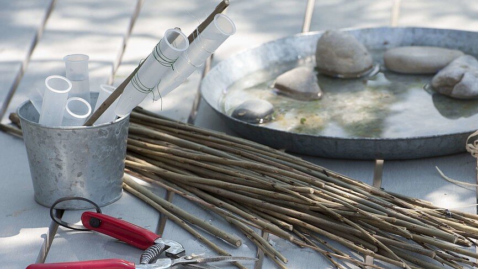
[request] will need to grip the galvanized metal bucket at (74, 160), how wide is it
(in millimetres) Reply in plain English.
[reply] Just about 106 millimeters.
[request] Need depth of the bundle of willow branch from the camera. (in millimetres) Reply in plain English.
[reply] Depth: 962 millimeters.
